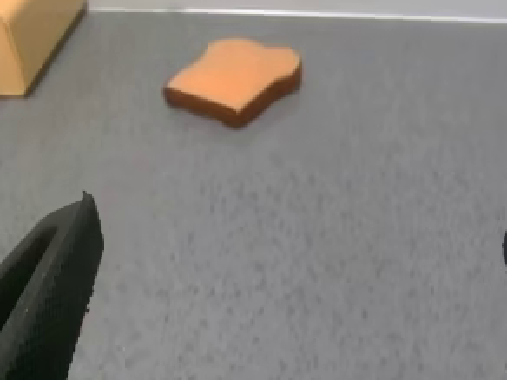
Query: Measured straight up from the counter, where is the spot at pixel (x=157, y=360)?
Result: Roughly 0.0 inches
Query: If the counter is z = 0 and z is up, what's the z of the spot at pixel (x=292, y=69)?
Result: Roughly 0.8 inches
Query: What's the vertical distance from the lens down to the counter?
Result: Roughly 10.3 inches
